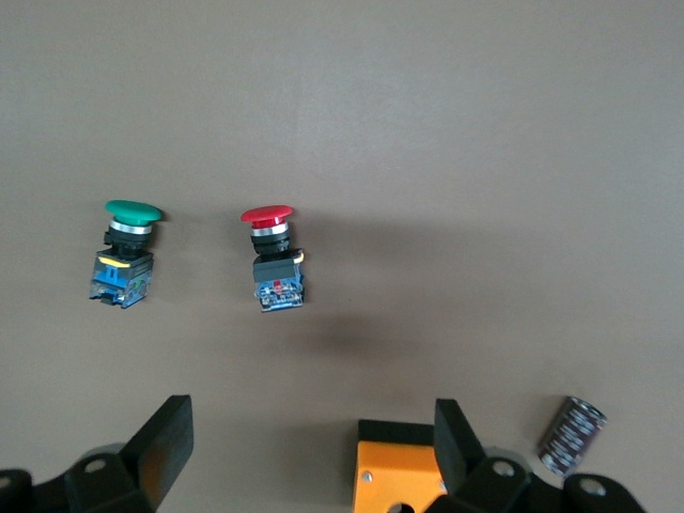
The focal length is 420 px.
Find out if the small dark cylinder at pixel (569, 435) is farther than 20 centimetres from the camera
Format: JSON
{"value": true}
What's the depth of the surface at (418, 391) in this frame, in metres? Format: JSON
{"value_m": 0.365}
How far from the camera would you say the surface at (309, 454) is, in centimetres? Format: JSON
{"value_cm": 38.1}
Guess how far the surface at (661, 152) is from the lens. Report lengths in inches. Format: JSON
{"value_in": 12.4}
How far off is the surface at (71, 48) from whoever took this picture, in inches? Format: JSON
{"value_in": 12.1}
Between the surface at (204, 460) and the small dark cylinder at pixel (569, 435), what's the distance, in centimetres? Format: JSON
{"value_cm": 32.5}
